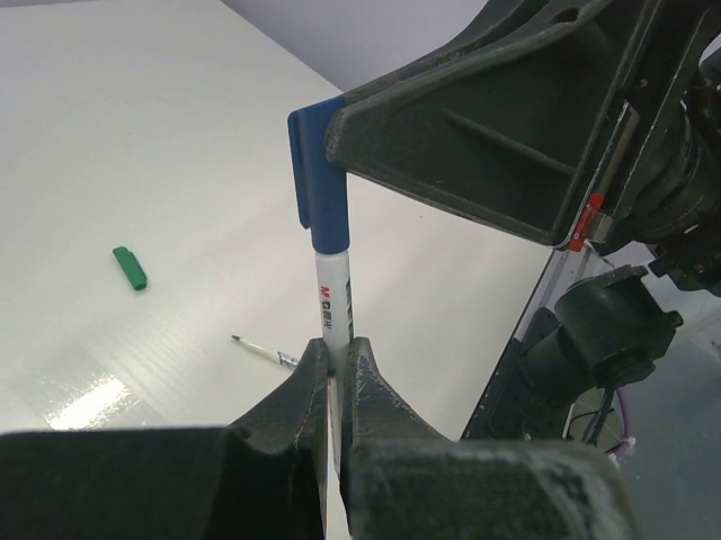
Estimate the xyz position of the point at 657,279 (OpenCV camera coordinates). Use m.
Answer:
(0.237, 0.005, 0.353)

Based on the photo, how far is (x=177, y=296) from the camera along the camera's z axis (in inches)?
14.56

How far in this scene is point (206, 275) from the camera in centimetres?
39.4

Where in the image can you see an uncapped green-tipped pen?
(267,352)

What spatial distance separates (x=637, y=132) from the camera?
5.48 inches

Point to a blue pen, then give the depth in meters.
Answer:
(335, 297), 0.128 meters

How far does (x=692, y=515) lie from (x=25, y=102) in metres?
0.788

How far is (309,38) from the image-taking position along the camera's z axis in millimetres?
725

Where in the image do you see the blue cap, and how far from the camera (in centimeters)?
[321,181], 11.5 centimeters

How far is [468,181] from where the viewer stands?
0.421 ft

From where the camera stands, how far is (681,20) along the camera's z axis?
13.1 cm

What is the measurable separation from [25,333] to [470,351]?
38.3 centimetres

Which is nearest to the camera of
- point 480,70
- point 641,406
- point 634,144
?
point 480,70

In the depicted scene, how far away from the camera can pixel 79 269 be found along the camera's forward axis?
0.352 meters

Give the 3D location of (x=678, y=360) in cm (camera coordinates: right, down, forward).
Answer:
(42.5, 11.8, 58.9)

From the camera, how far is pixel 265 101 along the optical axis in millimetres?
595

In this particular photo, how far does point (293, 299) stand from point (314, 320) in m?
0.028

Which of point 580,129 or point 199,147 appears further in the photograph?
point 199,147

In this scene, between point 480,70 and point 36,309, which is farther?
point 36,309

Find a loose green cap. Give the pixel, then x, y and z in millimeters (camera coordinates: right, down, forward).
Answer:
(130, 269), at (-195, -4, 360)

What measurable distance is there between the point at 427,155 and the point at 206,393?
0.279m
